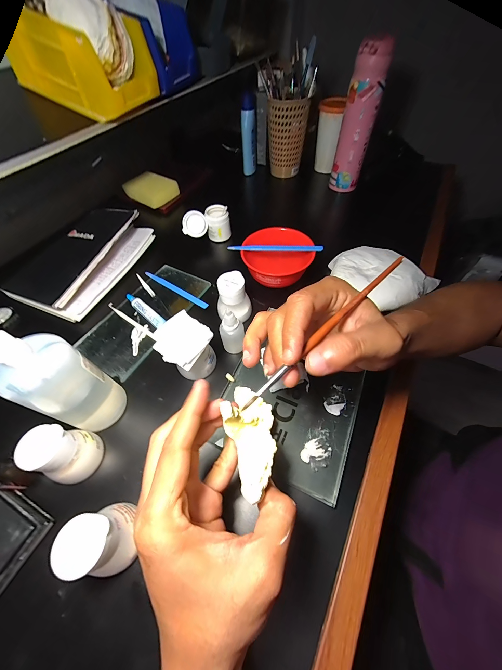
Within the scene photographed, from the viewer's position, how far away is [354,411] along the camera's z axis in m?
0.280

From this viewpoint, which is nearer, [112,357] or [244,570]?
[244,570]

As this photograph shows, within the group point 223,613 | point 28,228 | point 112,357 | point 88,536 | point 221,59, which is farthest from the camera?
point 221,59

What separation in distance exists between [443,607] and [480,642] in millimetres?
74

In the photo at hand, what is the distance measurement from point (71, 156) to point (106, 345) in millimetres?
371

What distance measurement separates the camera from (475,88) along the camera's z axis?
35.5 cm

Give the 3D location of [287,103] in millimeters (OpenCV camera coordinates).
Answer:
(72, -455, 484)

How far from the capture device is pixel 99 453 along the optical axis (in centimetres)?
26.3

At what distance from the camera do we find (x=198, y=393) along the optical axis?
174 millimetres

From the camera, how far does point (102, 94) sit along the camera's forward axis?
0.317 meters

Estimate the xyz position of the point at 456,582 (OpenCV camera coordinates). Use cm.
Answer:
(25.4, 30.6, 30.4)

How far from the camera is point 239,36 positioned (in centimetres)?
51.7

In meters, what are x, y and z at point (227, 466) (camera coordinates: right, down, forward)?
(-0.019, 0.104, 0.195)

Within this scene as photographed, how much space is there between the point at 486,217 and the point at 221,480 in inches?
39.34

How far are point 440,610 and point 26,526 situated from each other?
1.599ft

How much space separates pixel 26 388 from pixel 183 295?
0.236 meters

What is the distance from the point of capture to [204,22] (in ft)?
1.645

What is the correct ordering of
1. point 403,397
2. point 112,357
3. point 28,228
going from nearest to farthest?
point 403,397
point 112,357
point 28,228

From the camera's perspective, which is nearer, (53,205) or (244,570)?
(244,570)

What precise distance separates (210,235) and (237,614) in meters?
0.481

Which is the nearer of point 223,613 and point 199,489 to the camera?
point 223,613

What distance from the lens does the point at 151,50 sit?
13.29 inches

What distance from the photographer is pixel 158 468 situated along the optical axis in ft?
0.490
